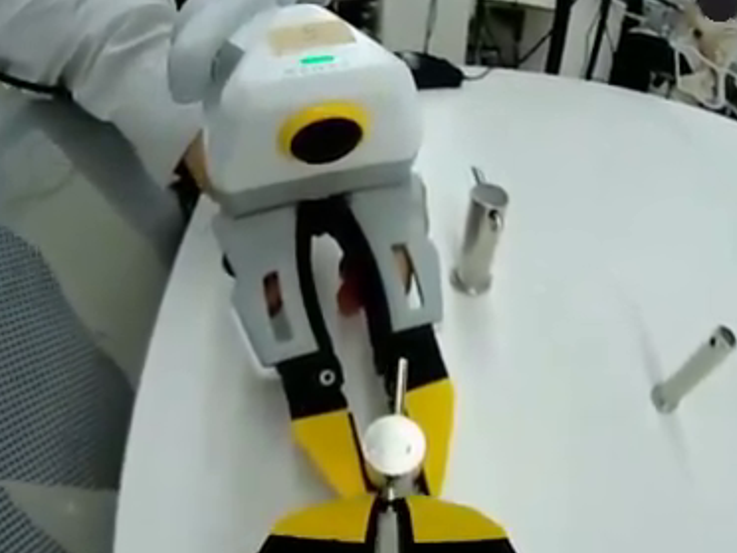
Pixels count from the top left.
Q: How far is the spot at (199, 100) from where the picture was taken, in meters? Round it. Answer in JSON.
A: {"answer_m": 0.12}
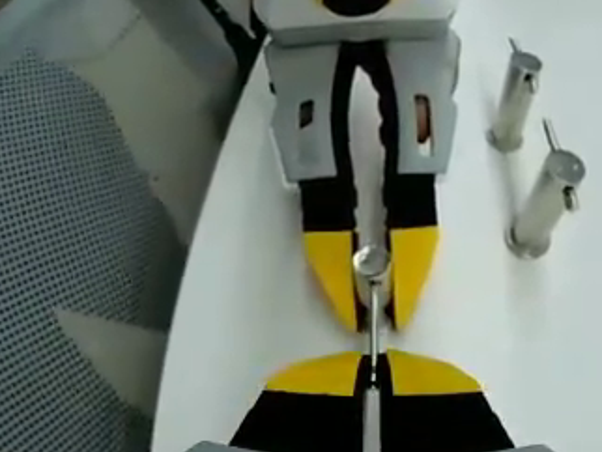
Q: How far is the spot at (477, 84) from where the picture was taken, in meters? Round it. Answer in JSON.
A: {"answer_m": 0.26}
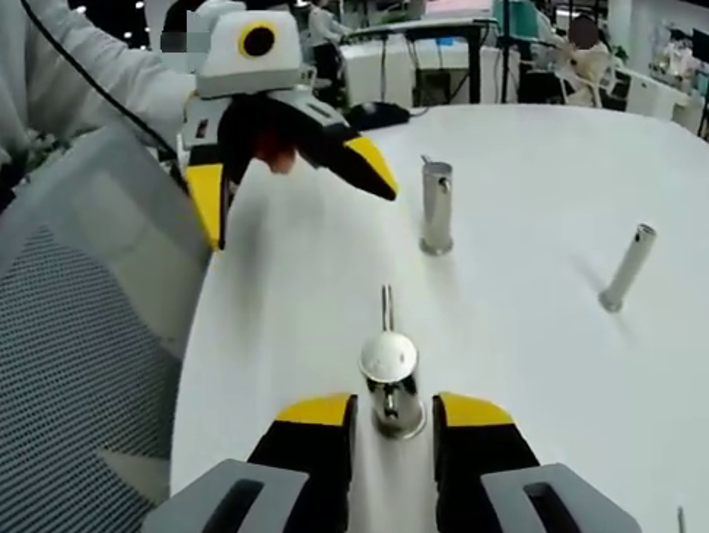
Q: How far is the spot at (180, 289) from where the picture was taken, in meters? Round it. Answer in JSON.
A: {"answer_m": 0.24}
